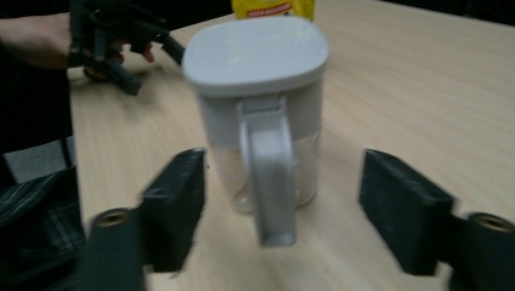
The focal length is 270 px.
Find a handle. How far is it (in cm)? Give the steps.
Pixel: (265, 136)
Edge pixels: (262, 95), (275, 245)
Size in pixels = sqrt((275 - 262)**2 + (245 - 95)**2) = 151 px
True size ~ 8.1 cm
Distance = focal length * true size / size in pixels = 270 * 8.1 / 151 = 14.5 cm
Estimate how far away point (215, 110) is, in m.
0.14
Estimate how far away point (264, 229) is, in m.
0.14
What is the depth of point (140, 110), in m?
0.32
